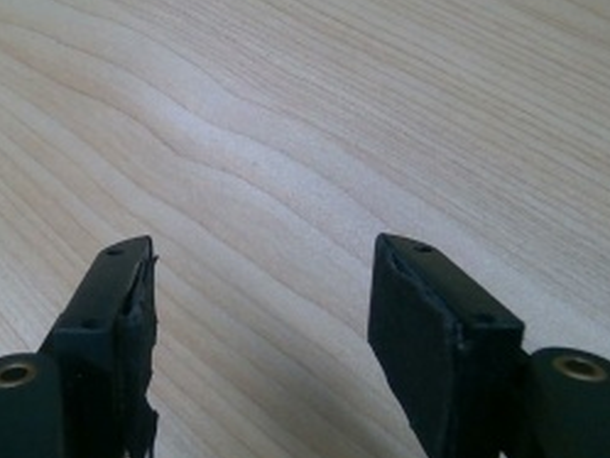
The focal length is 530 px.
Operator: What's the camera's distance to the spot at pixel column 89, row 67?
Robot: Roughly 7.0 inches.
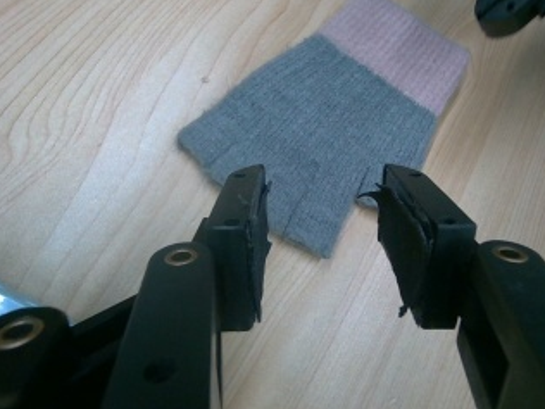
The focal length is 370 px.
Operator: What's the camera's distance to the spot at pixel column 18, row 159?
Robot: Roughly 6.8 inches.
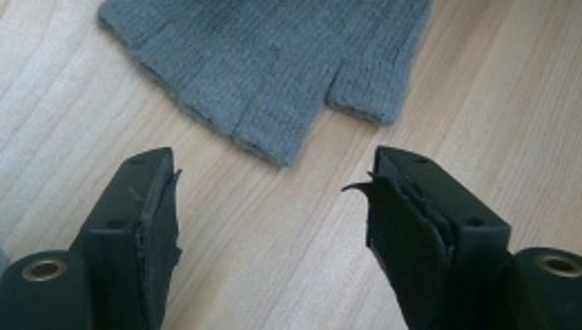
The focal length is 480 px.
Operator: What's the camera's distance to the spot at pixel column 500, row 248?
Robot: Roughly 3.0 inches.
